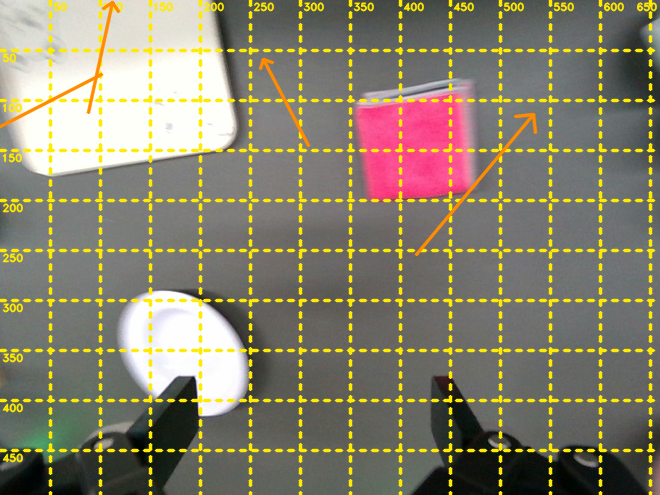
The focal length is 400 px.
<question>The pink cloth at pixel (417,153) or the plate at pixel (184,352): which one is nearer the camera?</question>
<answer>the pink cloth</answer>
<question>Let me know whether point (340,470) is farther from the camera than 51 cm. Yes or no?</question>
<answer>yes</answer>
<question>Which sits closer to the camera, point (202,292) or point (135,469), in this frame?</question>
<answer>point (135,469)</answer>
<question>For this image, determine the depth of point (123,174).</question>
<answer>~59.5 cm</answer>
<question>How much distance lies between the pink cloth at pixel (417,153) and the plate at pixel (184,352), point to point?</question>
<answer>~48.7 cm</answer>
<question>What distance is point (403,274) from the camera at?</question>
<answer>~51.2 cm</answer>
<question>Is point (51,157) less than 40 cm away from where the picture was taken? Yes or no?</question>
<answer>no</answer>
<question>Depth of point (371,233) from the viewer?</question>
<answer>~50.8 cm</answer>
